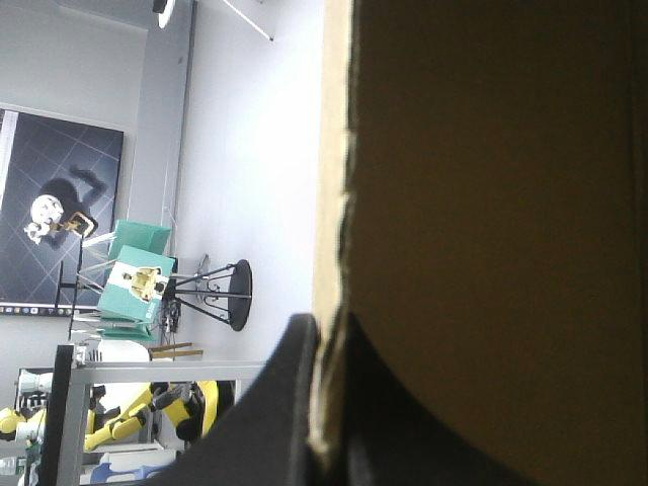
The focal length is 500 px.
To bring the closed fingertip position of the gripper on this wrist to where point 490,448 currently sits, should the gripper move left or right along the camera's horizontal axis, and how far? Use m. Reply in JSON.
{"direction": "right", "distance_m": 0.042}

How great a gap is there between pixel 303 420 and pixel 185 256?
4190mm

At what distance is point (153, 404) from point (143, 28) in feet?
9.74

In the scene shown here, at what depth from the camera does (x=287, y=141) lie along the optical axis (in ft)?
9.11

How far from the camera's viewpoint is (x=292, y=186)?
2.68m

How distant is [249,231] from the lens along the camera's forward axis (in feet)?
10.20

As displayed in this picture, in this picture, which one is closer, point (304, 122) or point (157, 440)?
point (304, 122)

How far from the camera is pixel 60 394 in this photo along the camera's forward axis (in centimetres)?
154.8

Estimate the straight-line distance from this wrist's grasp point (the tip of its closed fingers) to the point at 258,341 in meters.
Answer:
2.88

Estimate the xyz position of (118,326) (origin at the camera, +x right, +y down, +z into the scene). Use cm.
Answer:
(-127.0, 68.8, 319.4)

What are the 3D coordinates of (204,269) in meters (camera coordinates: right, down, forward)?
(-0.848, 0.380, 3.676)

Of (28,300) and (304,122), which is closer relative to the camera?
(304,122)

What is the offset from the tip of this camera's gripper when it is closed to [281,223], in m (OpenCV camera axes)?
(-0.209, -0.003, 2.637)

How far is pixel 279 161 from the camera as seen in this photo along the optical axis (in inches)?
111.44

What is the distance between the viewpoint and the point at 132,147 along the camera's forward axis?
4161 mm

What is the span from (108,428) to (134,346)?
50.5 centimetres

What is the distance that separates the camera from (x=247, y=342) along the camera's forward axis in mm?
3025

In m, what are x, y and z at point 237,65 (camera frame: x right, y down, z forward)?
(-0.567, -1.057, 3.469)

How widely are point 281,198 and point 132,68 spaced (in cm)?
224.7

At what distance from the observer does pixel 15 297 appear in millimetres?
3822

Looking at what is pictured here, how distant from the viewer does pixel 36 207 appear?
12.851 feet

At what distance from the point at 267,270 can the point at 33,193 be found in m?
2.24

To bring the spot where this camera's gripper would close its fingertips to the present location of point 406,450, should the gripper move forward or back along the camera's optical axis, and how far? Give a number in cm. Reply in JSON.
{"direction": "back", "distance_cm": 5.5}

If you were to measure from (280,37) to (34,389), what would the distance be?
233.1 centimetres
